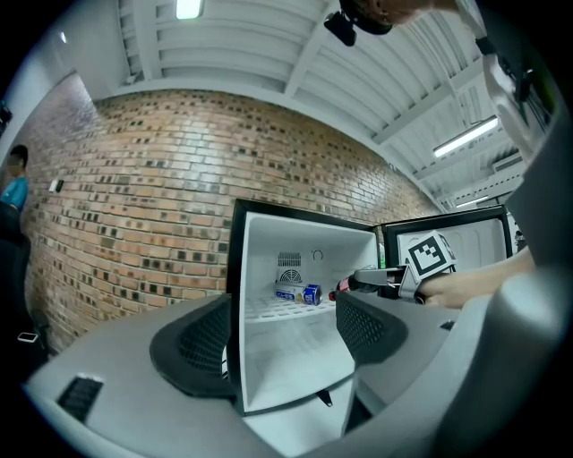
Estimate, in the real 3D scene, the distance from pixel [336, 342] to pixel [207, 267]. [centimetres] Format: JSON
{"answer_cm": 69.0}
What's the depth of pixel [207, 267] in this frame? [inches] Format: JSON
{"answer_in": 23.8}
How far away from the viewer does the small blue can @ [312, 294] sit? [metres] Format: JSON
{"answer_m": 0.318}
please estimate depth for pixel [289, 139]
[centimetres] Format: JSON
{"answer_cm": 97.9}
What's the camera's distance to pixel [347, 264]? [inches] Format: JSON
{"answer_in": 17.4}
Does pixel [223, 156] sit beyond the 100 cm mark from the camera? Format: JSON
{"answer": false}
